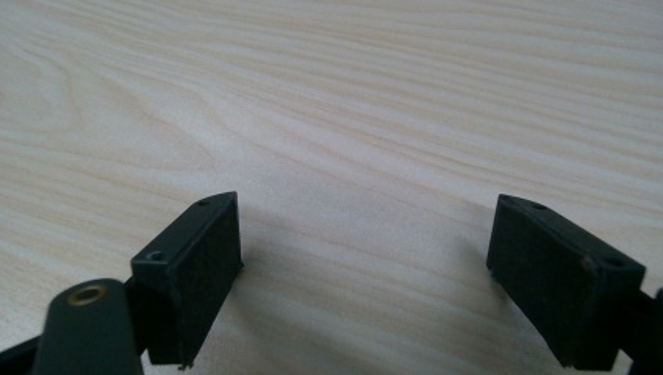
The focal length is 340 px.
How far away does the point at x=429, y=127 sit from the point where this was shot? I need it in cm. approximately 12.9 centimeters
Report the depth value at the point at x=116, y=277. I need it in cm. approximately 10.1 centimeters
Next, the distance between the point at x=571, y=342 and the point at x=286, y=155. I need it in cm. approximately 9.4 centimeters
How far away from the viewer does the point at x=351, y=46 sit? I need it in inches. approximately 6.0 inches
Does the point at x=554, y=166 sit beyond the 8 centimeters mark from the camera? yes
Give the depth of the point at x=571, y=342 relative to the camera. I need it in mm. approximately 63 millimeters
